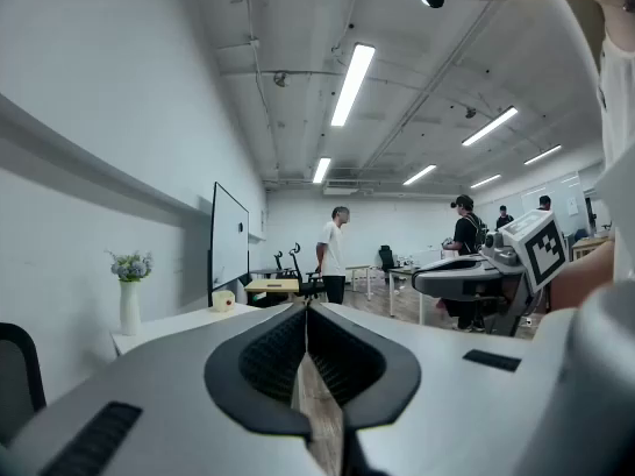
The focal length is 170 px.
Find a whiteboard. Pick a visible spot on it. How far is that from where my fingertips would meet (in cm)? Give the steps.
Where the fingertips would meet: pixel (314, 293), depth ≈ 11.0 cm
Whiteboard: pixel (229, 239), depth ≈ 171.2 cm
Ahead = object depth − fingertip depth = 171.2 − 11.0 = 160.2 cm
Right of the fingertips ≈ -76.3 cm
Down from the fingertips ≈ 20.9 cm
Total distance = √(ahead² + right² + down²) = √(160.2² + (-76.3)² + 20.9²) = 178.7 cm
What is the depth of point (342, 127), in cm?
313.7
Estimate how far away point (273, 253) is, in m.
4.939
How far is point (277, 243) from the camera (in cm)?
504.4
